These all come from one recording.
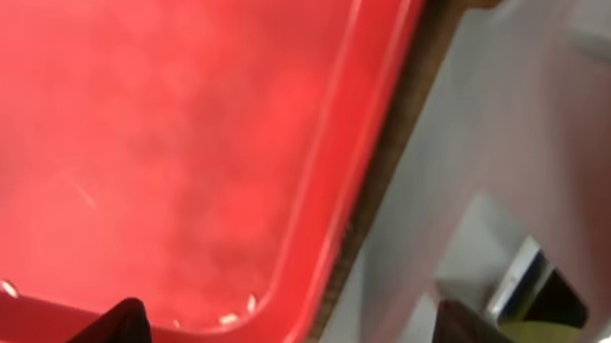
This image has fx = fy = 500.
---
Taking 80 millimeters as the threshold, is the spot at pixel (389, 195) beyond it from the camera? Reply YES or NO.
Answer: YES
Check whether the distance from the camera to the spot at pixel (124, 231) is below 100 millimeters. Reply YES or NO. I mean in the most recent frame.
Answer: NO
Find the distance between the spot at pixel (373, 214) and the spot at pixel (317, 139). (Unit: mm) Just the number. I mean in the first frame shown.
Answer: 36
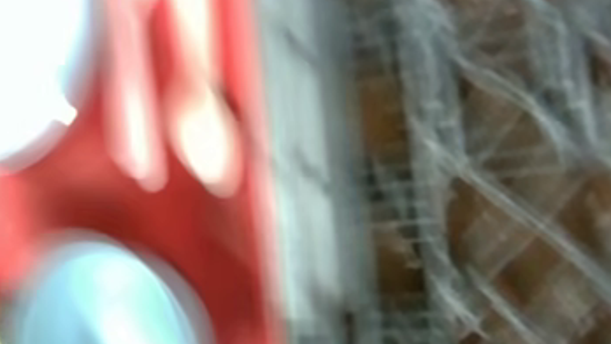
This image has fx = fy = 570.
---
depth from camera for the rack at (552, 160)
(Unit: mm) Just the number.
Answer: 266
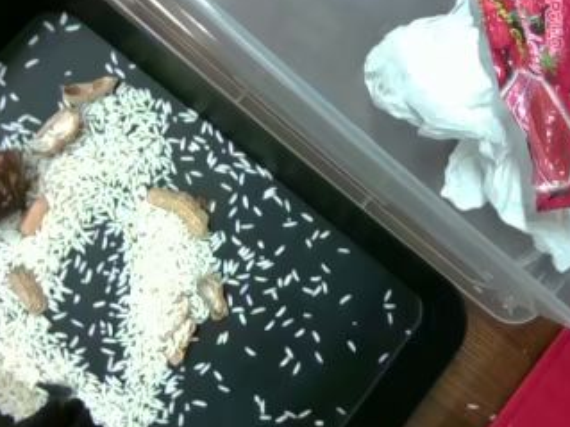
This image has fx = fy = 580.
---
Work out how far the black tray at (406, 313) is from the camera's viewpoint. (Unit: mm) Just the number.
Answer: 313
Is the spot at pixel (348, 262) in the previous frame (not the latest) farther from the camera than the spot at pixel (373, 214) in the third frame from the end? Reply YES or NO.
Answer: YES
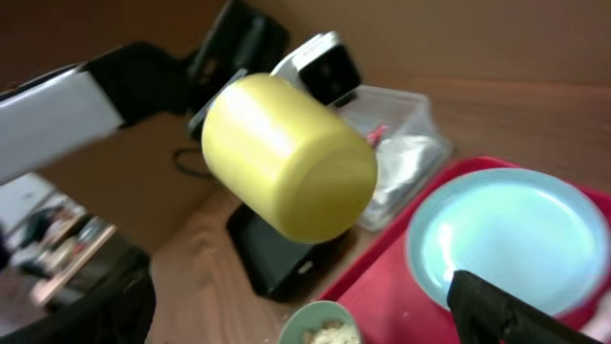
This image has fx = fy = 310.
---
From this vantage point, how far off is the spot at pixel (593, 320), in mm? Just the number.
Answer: 253
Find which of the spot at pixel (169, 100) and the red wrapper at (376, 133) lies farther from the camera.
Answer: red wrapper at (376, 133)
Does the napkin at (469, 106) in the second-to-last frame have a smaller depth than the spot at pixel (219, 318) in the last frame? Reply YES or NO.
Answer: YES
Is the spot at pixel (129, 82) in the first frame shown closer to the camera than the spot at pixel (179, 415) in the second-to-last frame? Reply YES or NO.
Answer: YES
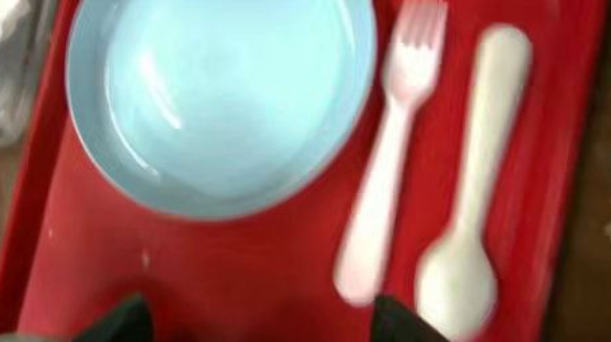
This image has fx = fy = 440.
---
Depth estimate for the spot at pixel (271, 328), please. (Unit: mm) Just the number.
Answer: 241
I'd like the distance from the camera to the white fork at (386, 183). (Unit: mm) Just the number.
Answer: 228
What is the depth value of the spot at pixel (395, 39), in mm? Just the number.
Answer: 234
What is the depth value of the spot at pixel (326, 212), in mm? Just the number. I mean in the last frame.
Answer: 239
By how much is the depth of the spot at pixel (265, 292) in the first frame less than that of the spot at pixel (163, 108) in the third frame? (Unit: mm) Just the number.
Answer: 109
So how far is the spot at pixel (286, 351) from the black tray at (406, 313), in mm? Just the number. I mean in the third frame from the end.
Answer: 68
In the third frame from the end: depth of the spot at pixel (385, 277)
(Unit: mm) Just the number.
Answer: 313
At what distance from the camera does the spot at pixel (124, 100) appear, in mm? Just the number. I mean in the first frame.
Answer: 165
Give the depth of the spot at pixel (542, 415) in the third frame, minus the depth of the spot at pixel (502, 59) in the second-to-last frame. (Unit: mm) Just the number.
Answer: -149
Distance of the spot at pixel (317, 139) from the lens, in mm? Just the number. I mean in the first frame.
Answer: 170
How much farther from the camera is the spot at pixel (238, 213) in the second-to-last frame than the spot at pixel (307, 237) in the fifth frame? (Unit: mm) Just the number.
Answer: 458
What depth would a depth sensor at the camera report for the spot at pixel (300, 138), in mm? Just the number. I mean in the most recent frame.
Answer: 242
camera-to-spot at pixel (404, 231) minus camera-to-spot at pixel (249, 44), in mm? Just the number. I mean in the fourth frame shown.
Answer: 144
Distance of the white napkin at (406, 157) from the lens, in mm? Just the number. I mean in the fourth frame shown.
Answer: 464
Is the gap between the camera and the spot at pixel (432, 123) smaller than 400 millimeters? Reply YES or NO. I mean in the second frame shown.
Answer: YES
